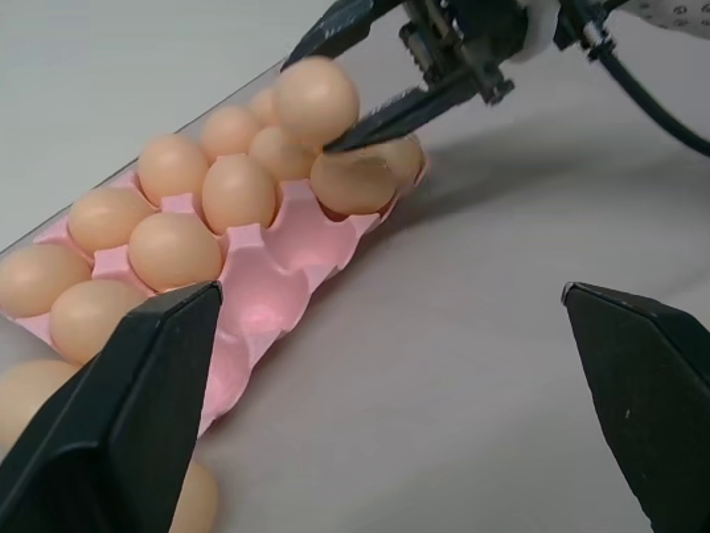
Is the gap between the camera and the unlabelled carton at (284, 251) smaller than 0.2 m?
No
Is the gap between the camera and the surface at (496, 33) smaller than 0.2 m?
No
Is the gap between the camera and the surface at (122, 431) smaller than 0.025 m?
No
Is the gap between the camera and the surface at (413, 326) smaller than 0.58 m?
Yes
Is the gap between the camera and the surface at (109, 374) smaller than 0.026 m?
No
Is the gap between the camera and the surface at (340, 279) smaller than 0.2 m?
No
